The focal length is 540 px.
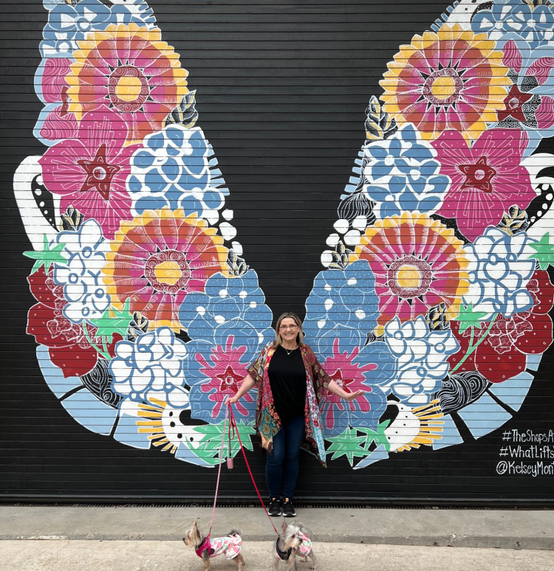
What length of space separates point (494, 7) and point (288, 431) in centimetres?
427

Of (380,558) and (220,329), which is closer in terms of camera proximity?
(380,558)

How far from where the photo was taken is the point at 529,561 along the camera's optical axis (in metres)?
4.04

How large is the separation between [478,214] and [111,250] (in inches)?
134

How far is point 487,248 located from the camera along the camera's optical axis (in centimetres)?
500

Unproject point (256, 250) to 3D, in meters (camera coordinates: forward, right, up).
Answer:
(5.04, -0.19, 0.33)

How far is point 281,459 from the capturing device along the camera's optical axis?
15.3 ft

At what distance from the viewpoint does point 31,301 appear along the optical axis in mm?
5067

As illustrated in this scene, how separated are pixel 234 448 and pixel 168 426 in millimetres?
645

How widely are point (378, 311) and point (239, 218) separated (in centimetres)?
154

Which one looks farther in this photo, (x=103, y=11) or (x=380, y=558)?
(x=103, y=11)

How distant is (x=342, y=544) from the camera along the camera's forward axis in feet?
14.0

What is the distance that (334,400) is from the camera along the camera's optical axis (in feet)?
16.4

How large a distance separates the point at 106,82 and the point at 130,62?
291mm

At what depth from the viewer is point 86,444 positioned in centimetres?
503

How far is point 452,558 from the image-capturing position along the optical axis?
4048mm

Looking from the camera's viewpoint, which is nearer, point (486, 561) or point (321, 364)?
point (486, 561)

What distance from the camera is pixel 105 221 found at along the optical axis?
505 centimetres

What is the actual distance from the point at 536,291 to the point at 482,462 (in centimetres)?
165

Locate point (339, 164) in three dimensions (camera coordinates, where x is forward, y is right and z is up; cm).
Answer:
(502, 58, 112)

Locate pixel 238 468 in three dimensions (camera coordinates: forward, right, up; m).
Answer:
(4.99, -0.35, -1.68)
